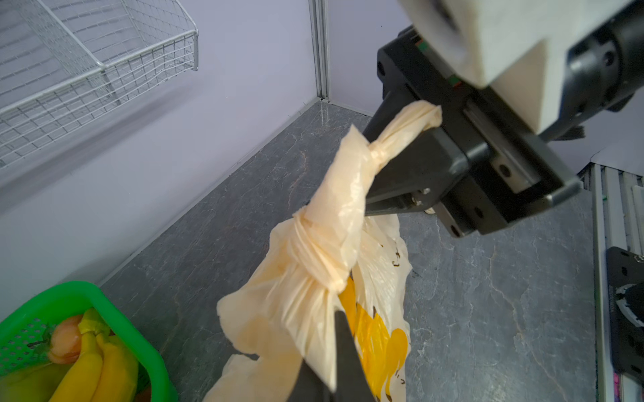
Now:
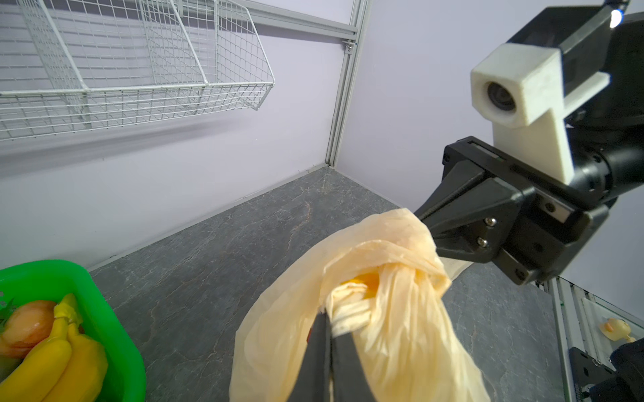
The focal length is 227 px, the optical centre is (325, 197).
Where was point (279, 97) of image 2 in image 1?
[235, 36]
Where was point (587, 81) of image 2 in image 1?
out of view
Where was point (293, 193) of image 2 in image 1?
[286, 144]
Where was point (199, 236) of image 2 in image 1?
[201, 217]
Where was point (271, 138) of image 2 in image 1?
[243, 90]
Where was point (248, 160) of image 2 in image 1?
[226, 123]
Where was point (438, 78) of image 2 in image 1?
out of view
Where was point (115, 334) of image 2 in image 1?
[132, 339]
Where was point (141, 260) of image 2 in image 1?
[154, 253]
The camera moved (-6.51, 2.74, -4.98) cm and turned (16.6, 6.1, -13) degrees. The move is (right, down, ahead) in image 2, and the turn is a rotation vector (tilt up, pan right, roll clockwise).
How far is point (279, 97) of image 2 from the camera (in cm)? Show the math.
Match in image 1: (235, 36)
Lens distortion: small, but non-square pixels can throw off triangulation
Estimated depth ≈ 58.9 cm
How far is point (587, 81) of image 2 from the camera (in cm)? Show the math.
Match in image 1: out of view, so can't triangulate
Estimated depth ≈ 11.1 cm
